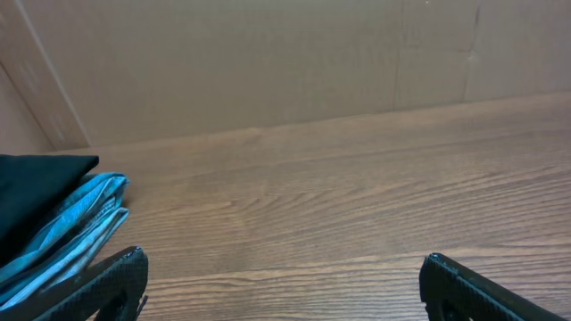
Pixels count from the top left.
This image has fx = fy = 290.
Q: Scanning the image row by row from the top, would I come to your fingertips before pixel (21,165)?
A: no
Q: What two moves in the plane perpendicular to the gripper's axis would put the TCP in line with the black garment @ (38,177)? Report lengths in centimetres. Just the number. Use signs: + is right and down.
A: [-27.9, 8.7]
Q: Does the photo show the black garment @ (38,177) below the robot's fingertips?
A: no
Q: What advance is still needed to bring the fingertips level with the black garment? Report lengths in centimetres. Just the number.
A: 21.0
